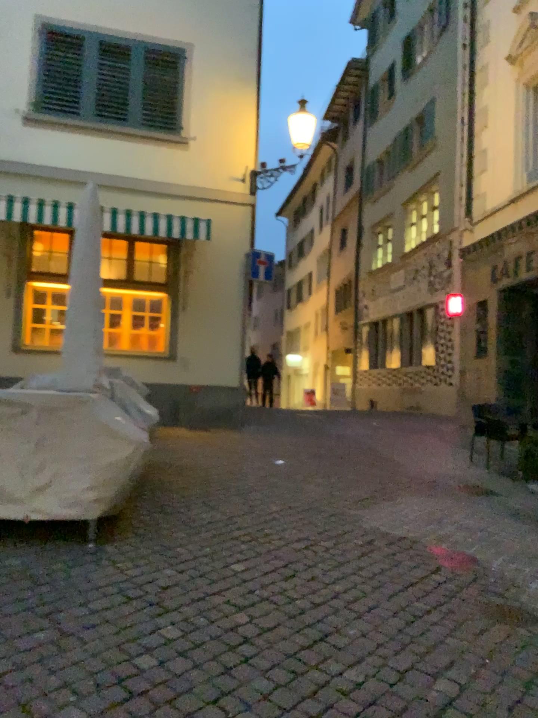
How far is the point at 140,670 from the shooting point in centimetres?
244

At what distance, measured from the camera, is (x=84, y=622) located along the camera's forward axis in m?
2.78

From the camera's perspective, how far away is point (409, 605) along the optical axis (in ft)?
10.8

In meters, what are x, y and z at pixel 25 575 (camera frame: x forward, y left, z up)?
(3.24, 1.31, -1.21)

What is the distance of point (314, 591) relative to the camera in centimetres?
334

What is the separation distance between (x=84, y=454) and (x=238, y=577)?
4.09ft

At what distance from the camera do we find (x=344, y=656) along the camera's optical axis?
2686 mm

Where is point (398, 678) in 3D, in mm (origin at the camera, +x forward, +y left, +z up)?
(2545, -550, -1385)

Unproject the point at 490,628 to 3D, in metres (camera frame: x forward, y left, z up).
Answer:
(3.10, -1.15, -1.43)

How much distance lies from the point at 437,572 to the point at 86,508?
2.26 meters

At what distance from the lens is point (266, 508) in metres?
4.98

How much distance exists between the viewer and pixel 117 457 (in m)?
3.86

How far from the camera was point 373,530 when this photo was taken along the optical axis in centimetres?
461

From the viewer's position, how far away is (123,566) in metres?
3.49
